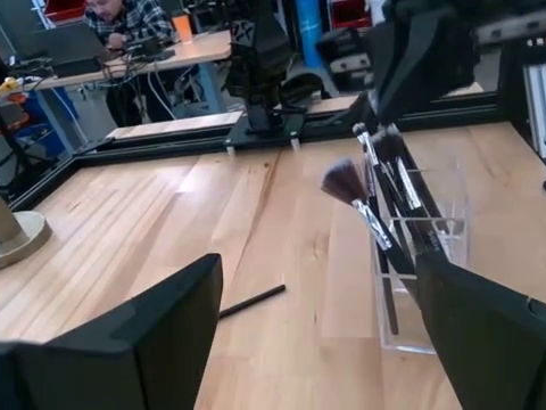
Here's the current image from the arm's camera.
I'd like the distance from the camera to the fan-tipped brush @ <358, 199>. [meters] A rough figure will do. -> 0.25
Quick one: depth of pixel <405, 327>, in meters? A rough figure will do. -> 0.28
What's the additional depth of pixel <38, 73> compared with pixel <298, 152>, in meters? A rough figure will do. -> 1.56
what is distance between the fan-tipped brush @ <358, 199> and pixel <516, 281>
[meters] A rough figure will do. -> 0.16
